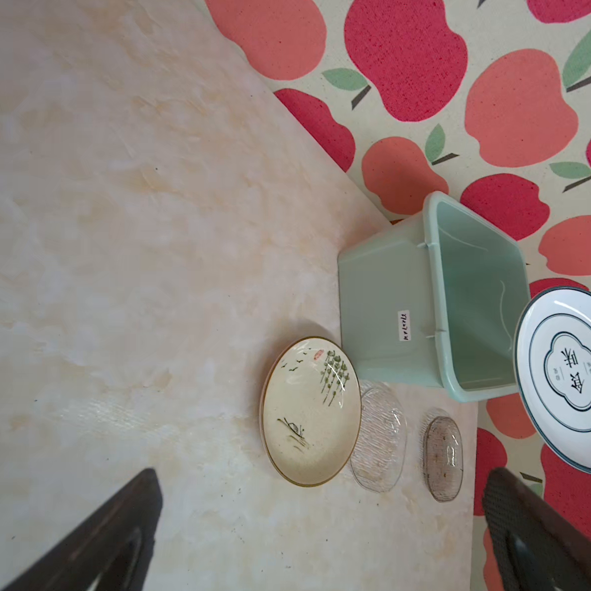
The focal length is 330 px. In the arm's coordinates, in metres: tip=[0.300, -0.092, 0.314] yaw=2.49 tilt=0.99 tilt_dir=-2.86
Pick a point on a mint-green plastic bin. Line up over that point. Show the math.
Mint-green plastic bin: pixel (432, 283)
Where the gripper would land: (98, 423)
Gap right in the picture ~ 0.293 m
Gap up in the picture ~ 0.144 m
Picture right, in the arm's axes = (cos(yaw), sin(yaw)) = (cos(2.49), sin(2.49)) = (-0.795, 0.606)
Picture up, in the arm's axes = (-sin(yaw), cos(yaw)) = (-0.606, -0.795)
Move = gap right * picture right + gap up * picture up = 0.293 * (-0.795, 0.606) + 0.144 * (-0.606, -0.795) = (-0.320, 0.063) m
Target = tip + move = (0.300, -0.092) + (-0.320, 0.063) = (-0.020, -0.029) m
Distance to move = sqrt((-0.320)**2 + 0.063**2) = 0.326 m
Lined up already (within 0.02 m)? 0.326 >= 0.02, so no
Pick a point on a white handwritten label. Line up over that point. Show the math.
White handwritten label: pixel (403, 314)
Where the gripper would land: (98, 423)
Gap right in the picture ~ 0.308 m
Gap up in the picture ~ 0.119 m
Picture right, in the arm's axes = (cos(yaw), sin(yaw)) = (cos(2.49), sin(2.49)) = (-0.795, 0.606)
Picture up, in the arm's axes = (-sin(yaw), cos(yaw)) = (-0.606, -0.795)
Move = gap right * picture right + gap up * picture up = 0.308 * (-0.795, 0.606) + 0.119 * (-0.606, -0.795) = (-0.317, 0.092) m
Target = tip + move = (0.300, -0.092) + (-0.317, 0.092) = (-0.017, 0.000) m
Distance to move = sqrt((-0.317)**2 + 0.092**2) = 0.330 m
Lined up already (within 0.02 m)? 0.330 >= 0.02, so no
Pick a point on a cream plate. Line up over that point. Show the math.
Cream plate: pixel (309, 409)
Where the gripper would land: (98, 423)
Gap right in the picture ~ 0.252 m
Gap up in the picture ~ 0.003 m
Picture right, in the arm's axes = (cos(yaw), sin(yaw)) = (cos(2.49), sin(2.49)) = (-0.795, 0.606)
Picture up, in the arm's axes = (-sin(yaw), cos(yaw)) = (-0.606, -0.795)
Move = gap right * picture right + gap up * picture up = 0.252 * (-0.795, 0.606) + 0.003 * (-0.606, -0.795) = (-0.202, 0.150) m
Target = tip + move = (0.300, -0.092) + (-0.202, 0.150) = (0.098, 0.058) m
Distance to move = sqrt((-0.202)**2 + 0.150**2) = 0.252 m
Lined up already (within 0.02 m)? 0.252 >= 0.02, so no
